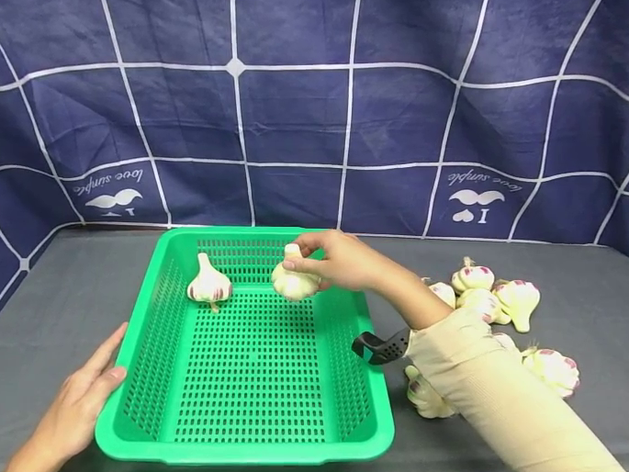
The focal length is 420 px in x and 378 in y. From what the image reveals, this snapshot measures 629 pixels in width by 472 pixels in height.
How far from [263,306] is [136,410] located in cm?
25.2

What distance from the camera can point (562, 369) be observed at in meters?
0.504

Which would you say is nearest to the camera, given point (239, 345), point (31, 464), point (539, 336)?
point (31, 464)

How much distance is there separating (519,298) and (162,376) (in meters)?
0.492

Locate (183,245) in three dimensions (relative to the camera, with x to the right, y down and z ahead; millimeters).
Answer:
(-184, 15, 582)

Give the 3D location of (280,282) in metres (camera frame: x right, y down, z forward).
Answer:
(-0.040, 0.061, 0.490)

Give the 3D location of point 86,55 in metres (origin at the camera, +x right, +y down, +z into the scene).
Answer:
(-0.289, -0.253, 0.536)

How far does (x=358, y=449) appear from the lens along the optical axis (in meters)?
0.353

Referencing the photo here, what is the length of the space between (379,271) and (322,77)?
0.314 m

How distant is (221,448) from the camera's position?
1.091 feet

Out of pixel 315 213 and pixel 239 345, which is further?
pixel 315 213

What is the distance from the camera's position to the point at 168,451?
0.325m

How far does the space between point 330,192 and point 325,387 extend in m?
0.352

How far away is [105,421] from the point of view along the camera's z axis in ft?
1.132

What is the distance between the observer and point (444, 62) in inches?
22.53

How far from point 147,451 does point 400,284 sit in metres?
0.279

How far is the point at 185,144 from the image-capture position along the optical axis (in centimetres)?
64.5

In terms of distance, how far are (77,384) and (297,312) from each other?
12.29 inches

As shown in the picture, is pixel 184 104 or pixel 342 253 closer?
pixel 342 253

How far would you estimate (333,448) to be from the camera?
0.350 m

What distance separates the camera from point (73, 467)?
0.406m

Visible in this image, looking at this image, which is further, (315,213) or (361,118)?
(315,213)

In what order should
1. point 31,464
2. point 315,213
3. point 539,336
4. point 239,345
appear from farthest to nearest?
1. point 315,213
2. point 539,336
3. point 239,345
4. point 31,464
